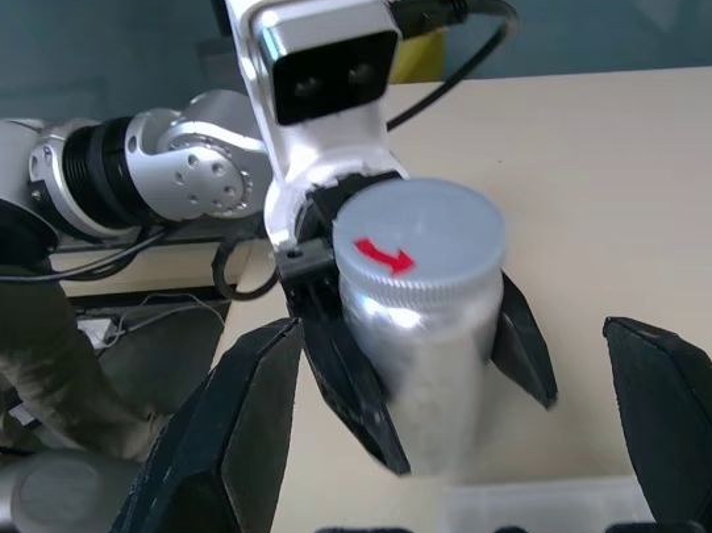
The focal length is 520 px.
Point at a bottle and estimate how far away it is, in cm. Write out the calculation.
Location: (423, 345)
Endpoints: (348, 326), (496, 326)
Apparent size = 496 - 348 = 148 px
Real size ≈ 4.8 cm
Distance = focal length · real size / apparent size = 520 · 4.8 / 148 = 16.9 cm
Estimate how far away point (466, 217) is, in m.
0.16
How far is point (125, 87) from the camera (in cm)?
115.0
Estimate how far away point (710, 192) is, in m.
0.47
